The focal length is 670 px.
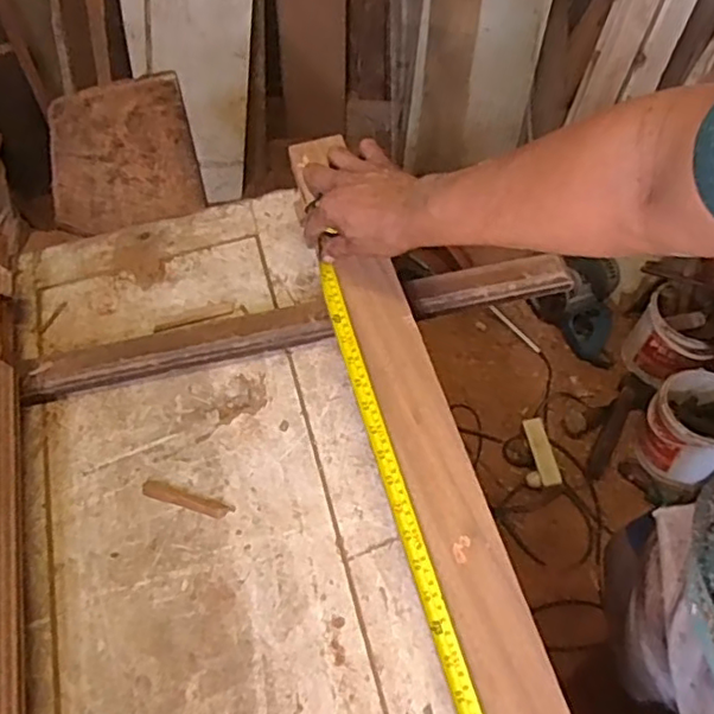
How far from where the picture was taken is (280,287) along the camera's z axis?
2.577ft

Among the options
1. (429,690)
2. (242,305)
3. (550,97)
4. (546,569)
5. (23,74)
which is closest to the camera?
(429,690)

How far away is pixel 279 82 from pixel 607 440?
1292mm

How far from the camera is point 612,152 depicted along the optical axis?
0.390 m

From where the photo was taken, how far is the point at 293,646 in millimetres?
588

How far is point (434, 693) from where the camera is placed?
1.851ft

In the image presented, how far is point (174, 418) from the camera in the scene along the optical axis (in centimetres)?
70.8

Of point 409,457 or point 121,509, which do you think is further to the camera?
point 121,509

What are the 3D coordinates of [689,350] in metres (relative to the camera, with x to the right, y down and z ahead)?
(0.734, -0.014, 1.478)

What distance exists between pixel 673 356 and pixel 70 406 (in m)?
1.309

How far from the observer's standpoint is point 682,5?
1.533 metres

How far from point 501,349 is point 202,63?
101.4cm

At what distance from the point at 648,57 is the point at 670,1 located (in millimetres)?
123

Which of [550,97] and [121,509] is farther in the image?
[550,97]

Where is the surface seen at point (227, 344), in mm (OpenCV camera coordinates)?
(-138, -13, 713)

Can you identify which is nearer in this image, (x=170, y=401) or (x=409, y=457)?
(x=409, y=457)

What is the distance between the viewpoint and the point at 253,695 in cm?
57.1

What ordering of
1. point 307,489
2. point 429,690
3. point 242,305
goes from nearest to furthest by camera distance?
point 429,690 → point 307,489 → point 242,305

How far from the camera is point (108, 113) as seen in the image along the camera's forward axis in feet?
3.298

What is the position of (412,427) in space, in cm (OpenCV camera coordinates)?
(5.0, 6.4, 61.2)

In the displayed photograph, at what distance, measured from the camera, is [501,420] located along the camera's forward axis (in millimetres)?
1548

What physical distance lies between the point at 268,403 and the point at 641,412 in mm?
1118

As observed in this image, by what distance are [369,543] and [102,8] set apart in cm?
136.7
